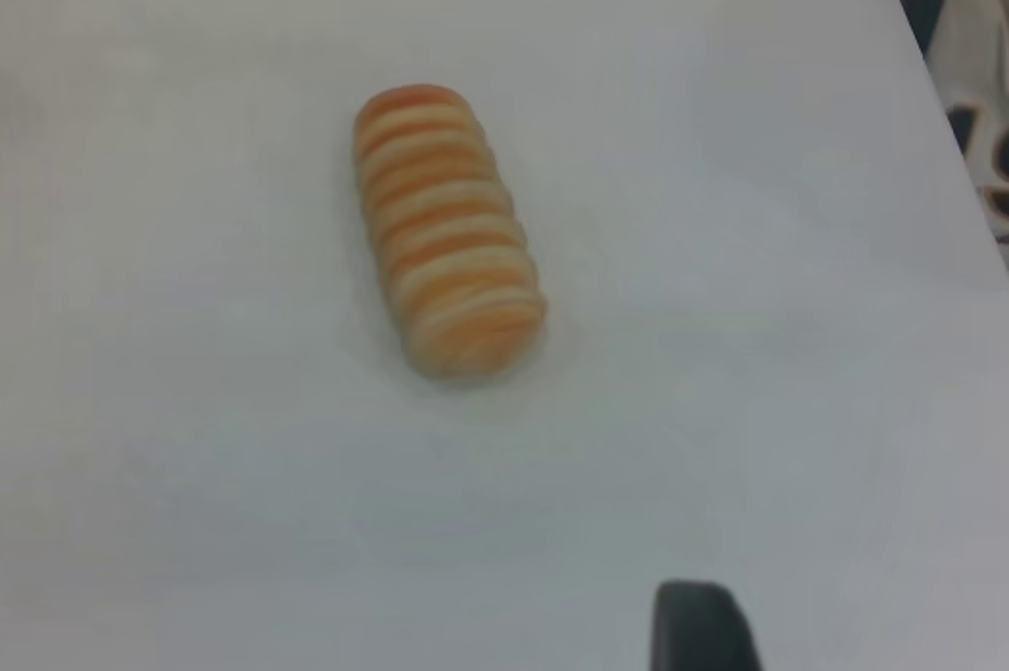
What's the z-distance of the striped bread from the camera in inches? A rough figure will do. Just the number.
18
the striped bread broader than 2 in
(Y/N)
Y
